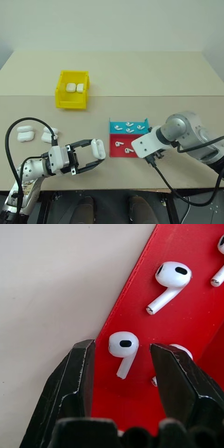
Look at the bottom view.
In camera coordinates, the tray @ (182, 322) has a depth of 4.6 inches.
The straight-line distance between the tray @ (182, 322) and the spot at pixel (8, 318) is 4.1 inches.
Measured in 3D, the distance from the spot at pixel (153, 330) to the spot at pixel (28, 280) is 3.0 inches.
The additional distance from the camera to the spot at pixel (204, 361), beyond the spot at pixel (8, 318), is 0.9 inches.
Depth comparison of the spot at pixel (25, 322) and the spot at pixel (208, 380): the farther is the spot at pixel (25, 322).
